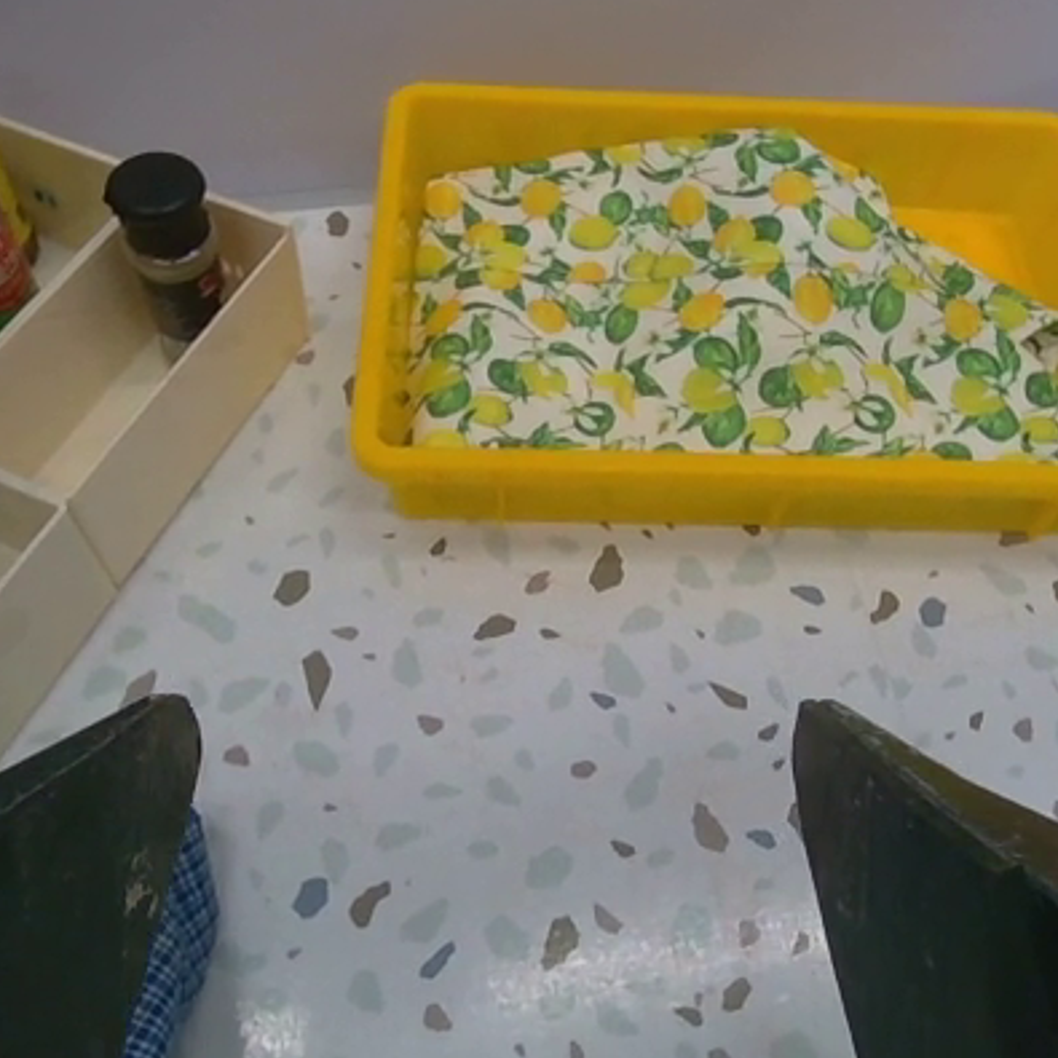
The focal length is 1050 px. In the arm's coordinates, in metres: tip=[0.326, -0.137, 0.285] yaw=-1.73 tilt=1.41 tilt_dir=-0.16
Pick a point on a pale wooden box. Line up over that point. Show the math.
Pale wooden box: pixel (46, 534)
Going straight down, the gripper lands at: (491, 1022)
Gap right in the picture ~ -0.170 m
Gap up in the picture ~ 0.155 m
Picture right, in the arm's axes = (cos(yaw), sin(yaw)) = (cos(-1.73), sin(-1.73)) = (-0.159, -0.987)
Picture up, in the arm's axes = (-sin(yaw), cos(yaw)) = (0.987, -0.159)
Move = gap right * picture right + gap up * picture up = -0.170 * (-0.159, -0.987) + 0.155 * (0.987, -0.159) = (0.180, 0.143) m
Goal = tip + move = (0.326, -0.137) + (0.180, 0.143) = (0.506, 0.006) m
Distance to move = sqrt(0.180**2 + 0.143**2) = 0.230 m
Lined up to begin with (within 0.02 m)? 0.230 >= 0.02, so no
